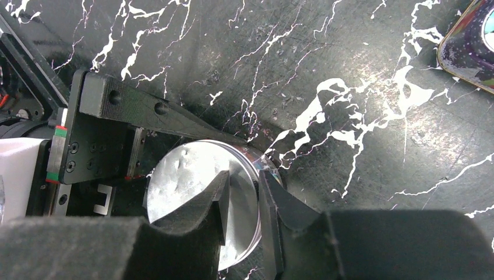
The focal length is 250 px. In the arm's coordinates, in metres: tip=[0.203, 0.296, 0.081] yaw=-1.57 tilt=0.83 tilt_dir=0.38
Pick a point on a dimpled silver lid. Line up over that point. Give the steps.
Dimpled silver lid: at (189, 166)
Where the gripper would land: (267, 161)
Gap right in the image ≈ -0.038 m
Gap up in the image ≈ 0.002 m
Image right, in the arm's axes = (cos(yaw), sin(yaw)) = (cos(-1.57), sin(-1.57)) = (0.001, -1.000)
Image up, in the arm's axes = (-sin(yaw), cos(yaw)) = (1.000, 0.001)
Move = gap right × image right + gap up × image up = -0.038 × (0.001, -1.000) + 0.002 × (1.000, 0.001) = (0.002, 0.038) m
Goal = tip + move = (0.203, 0.296) + (0.002, 0.038) = (0.205, 0.334) m
Distance to move = √(0.002² + 0.038²) = 0.038 m
Already lined up (within 0.02 m)? 0.038 ≥ 0.02, so no
